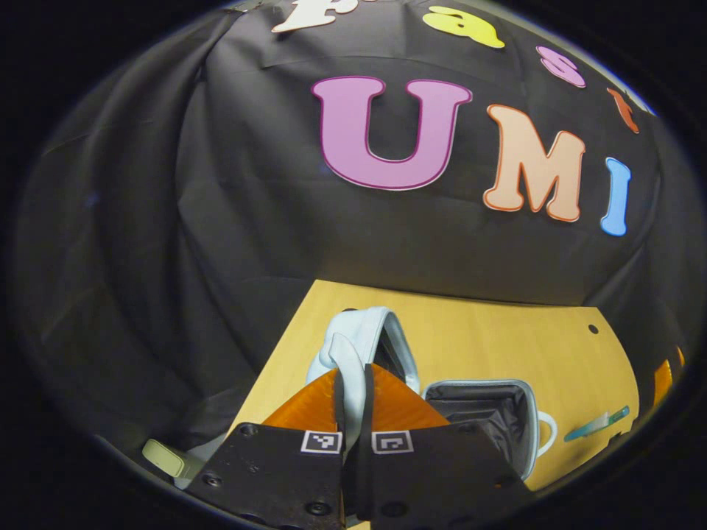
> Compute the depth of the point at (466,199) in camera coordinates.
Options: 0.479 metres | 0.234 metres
0.479 metres
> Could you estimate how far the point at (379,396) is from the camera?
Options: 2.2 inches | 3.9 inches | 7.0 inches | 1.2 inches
3.9 inches
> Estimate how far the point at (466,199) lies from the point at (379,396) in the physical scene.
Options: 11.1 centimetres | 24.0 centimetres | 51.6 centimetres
51.6 centimetres
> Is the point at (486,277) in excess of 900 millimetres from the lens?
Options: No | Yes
No
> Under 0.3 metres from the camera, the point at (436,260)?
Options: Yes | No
No
